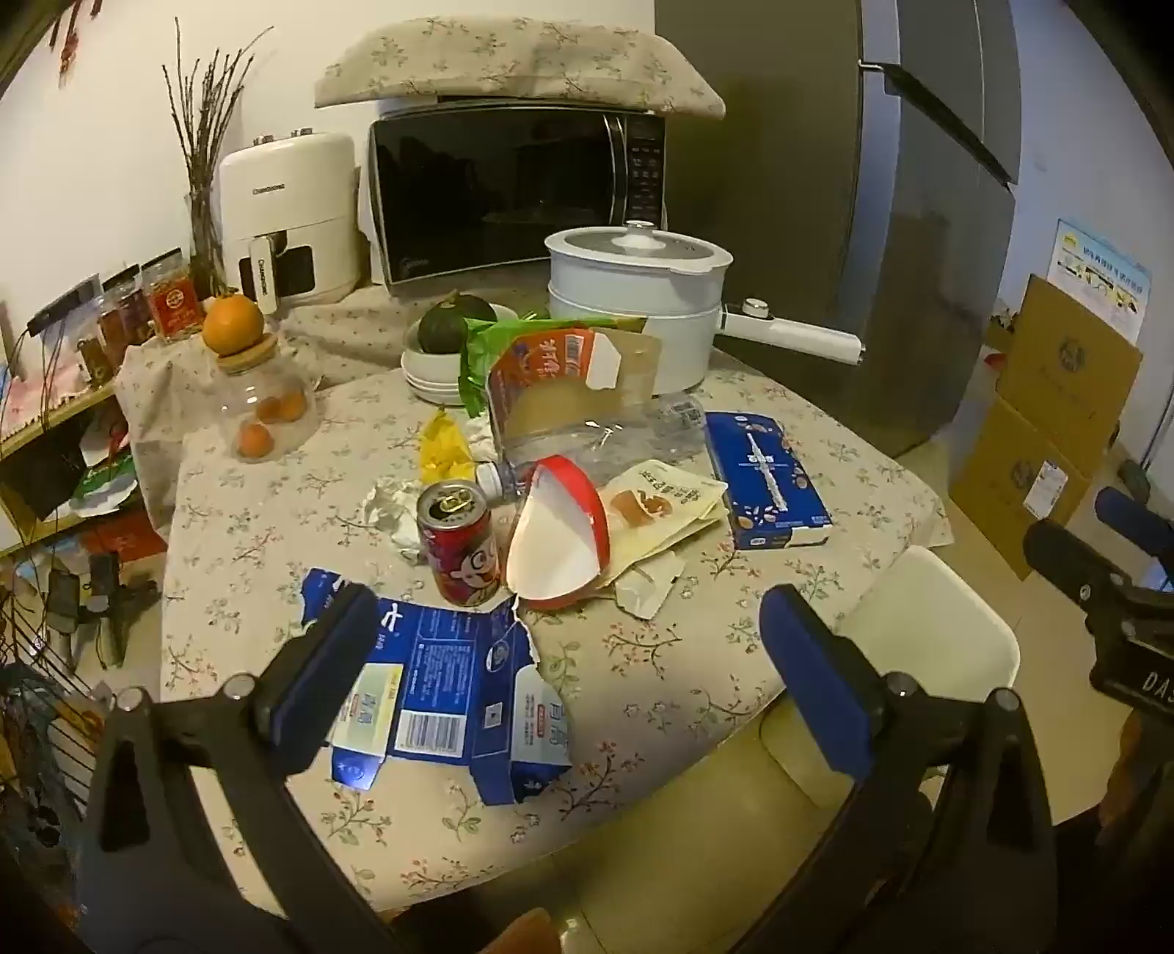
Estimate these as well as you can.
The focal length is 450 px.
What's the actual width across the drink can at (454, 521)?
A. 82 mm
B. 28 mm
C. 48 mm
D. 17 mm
C. 48 mm
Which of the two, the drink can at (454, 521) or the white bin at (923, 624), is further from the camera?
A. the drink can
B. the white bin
B. the white bin
